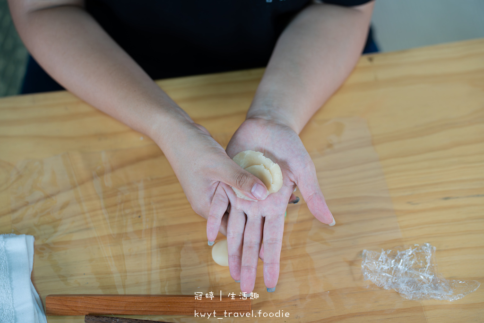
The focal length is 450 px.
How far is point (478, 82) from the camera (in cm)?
58.2
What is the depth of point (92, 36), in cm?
55.7
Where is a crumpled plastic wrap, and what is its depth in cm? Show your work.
Location: (412, 274)
Endpoints: (363, 259), (474, 290)
Apparent size = √((474 - 363)² + (290 - 259)²) = 115 px
Physical size ≈ 12.0 cm
Depth = focal length × physical size / apparent size = 450 × 12.0 / 115 = 47.0 cm
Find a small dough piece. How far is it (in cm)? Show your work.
Location: (259, 170)
Endpoints: (237, 153), (280, 187)
Apparent size = √((280 - 237)² + (187 - 153)²) = 55 px
Physical size ≈ 5.6 cm
Depth = focal length × physical size / apparent size = 450 × 5.6 / 55 = 45.8 cm
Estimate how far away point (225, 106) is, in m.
0.577
